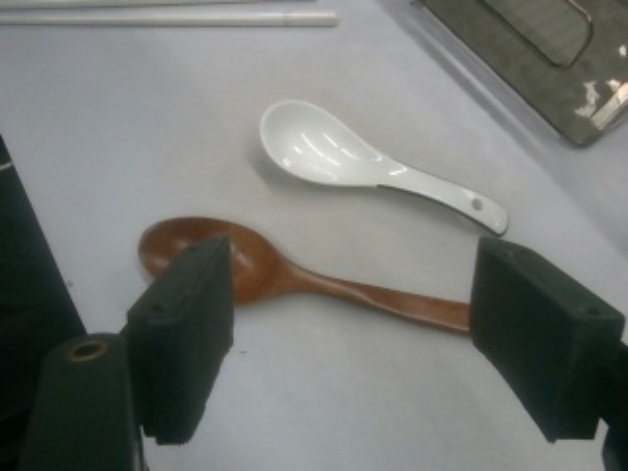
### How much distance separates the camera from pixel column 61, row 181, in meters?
0.225

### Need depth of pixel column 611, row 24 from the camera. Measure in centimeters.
18.4

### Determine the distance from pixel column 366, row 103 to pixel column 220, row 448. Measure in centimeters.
19.4

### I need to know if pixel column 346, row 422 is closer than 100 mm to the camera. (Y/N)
N

